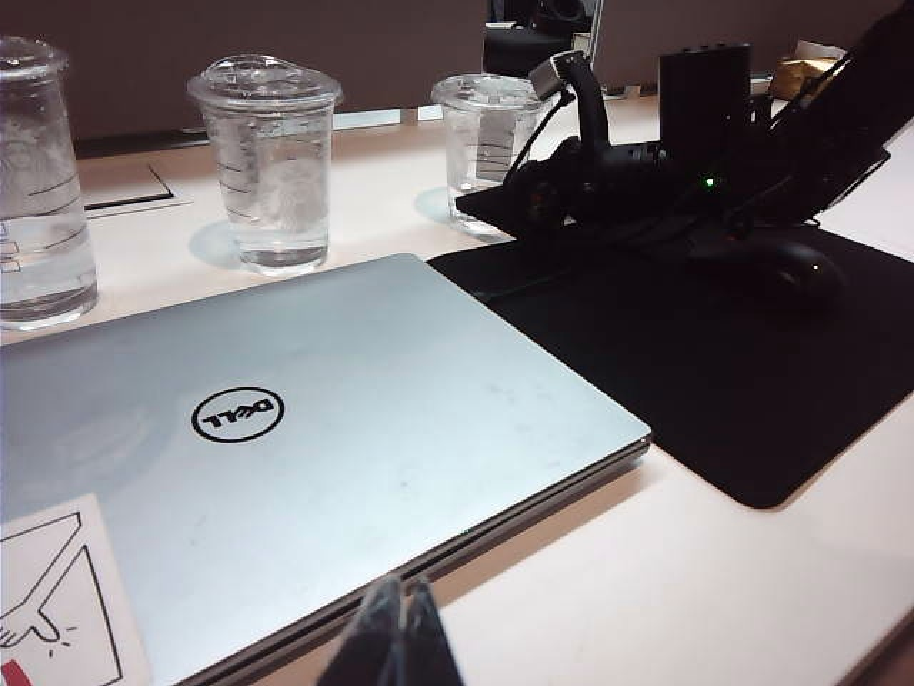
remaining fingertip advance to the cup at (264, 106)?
About 13.7 inches.
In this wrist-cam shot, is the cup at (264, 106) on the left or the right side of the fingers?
Left.
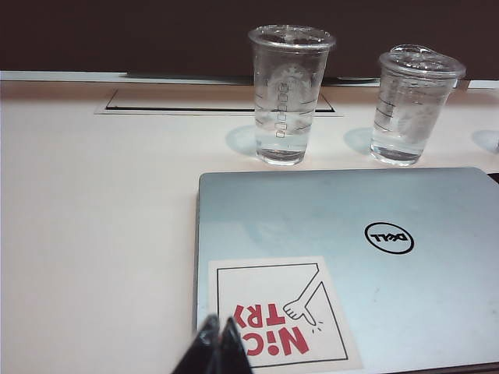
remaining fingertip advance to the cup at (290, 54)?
About 12.6 inches.
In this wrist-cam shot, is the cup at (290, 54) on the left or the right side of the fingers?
Right.
